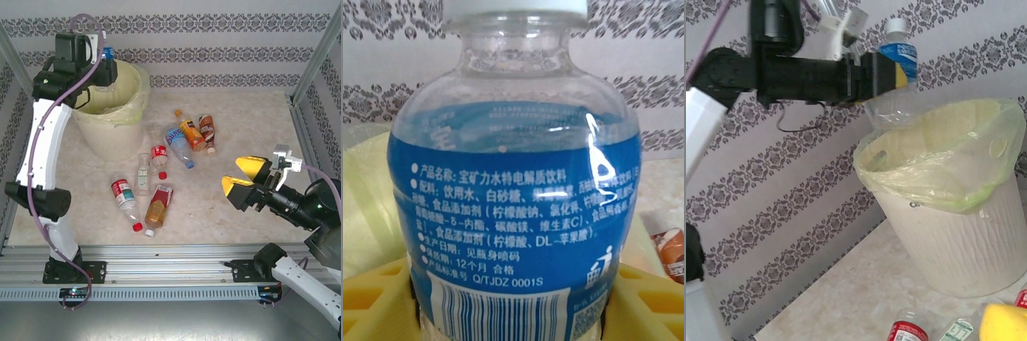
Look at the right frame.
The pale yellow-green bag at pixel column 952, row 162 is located 40.9 cm from the end effector's fingertips.
